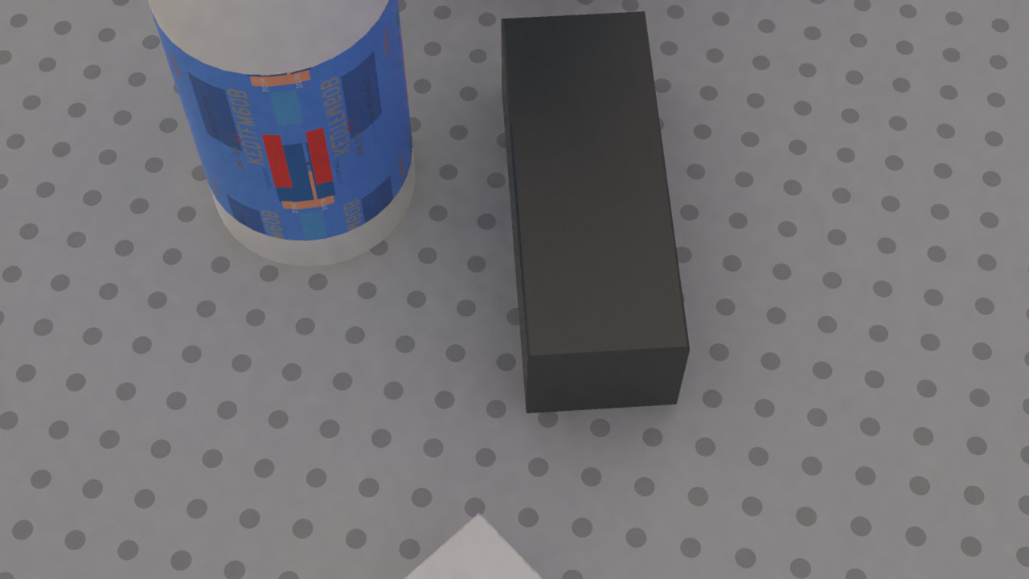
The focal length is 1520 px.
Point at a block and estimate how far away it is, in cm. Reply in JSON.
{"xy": [591, 215], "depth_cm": 39.8}
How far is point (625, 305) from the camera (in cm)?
38.5
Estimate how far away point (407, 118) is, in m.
0.414
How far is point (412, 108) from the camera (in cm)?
45.6
